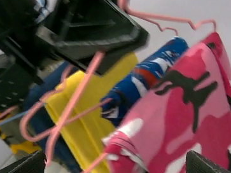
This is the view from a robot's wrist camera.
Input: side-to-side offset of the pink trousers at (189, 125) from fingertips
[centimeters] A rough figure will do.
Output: It comes to 10 centimeters right.
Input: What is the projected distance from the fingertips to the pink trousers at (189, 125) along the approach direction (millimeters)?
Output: Roughly 131 millimeters.
